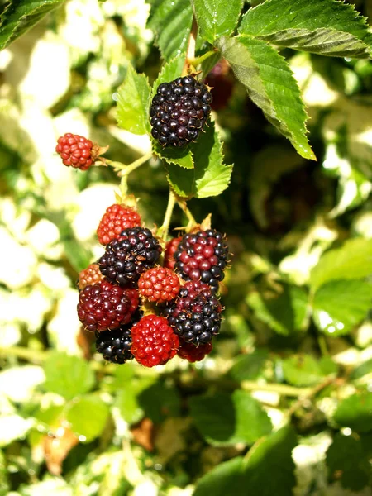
Q1. How wide do my fingers need to spread to hold the ripe black blackberry at (179, 111)?
A1. 1.6 centimetres

Q2. Does the cluster of blackberries at (154, 286) measure less than 2.4 centimetres from side to side? (yes/no)
A2. No

Q3. Next, the distance between the ripe black blackberry at (179, 111) and the cluster of blackberries at (154, 286).
A3. 4.9 centimetres

Q4. What distance is the cluster of blackberries at (154, 286) from the camera at?
A4. 22.8 centimetres

Q5. How far is the green leaf at (269, 87) from me, looking through this camera?
A5. 23.7 centimetres

Q6. Tell me how far into the scene the ripe black blackberry at (179, 111) sits, measured from the camera.
A6. 22.4 centimetres

